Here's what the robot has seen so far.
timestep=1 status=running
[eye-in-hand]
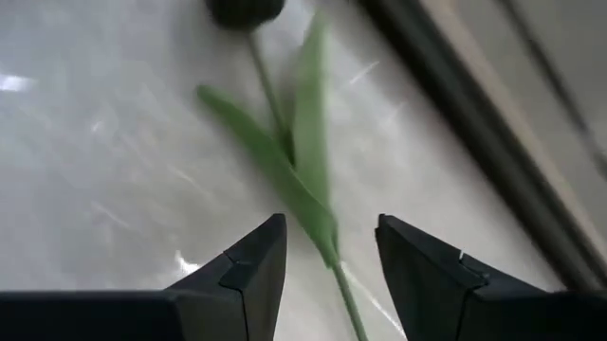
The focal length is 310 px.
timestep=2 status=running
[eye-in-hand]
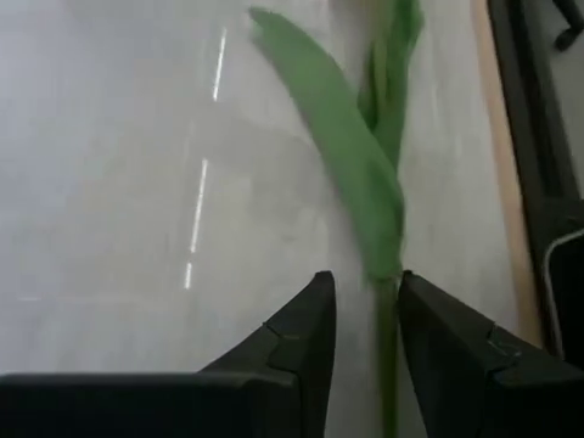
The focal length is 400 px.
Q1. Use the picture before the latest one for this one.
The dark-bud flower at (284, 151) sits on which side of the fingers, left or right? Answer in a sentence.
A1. To bring the tool in line with the dark-bud flower at (284, 151), nudge it left.

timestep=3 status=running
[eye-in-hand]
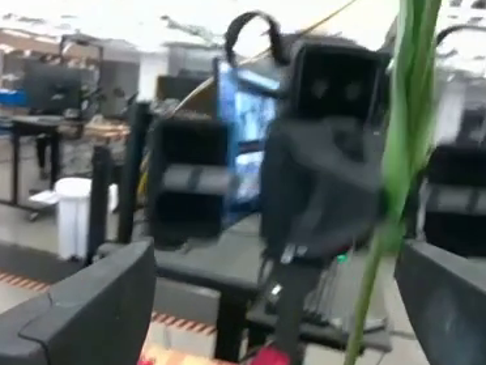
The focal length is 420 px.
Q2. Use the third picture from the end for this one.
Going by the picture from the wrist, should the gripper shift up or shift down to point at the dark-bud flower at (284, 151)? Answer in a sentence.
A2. To be aimed dead at the dark-bud flower at (284, 151), I should move in my camera view up.

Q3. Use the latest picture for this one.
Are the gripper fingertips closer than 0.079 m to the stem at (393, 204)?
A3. Yes

